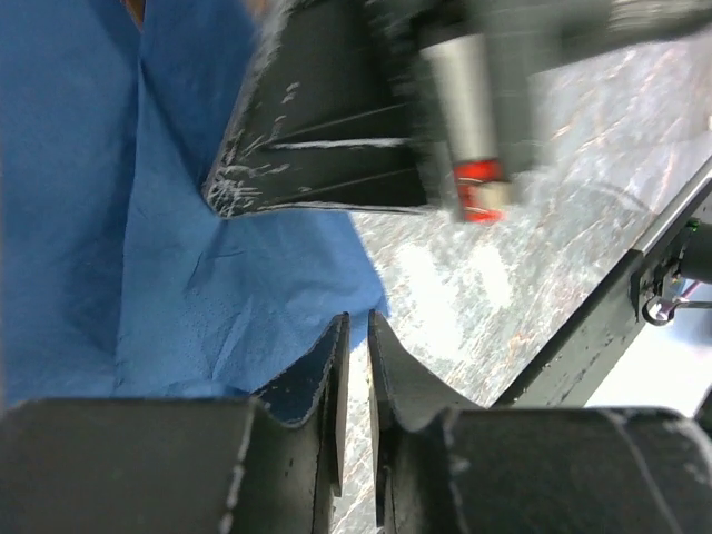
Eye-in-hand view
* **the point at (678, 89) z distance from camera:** 37.4 cm
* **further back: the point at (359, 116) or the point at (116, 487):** the point at (359, 116)
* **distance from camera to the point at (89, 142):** 12.9 cm
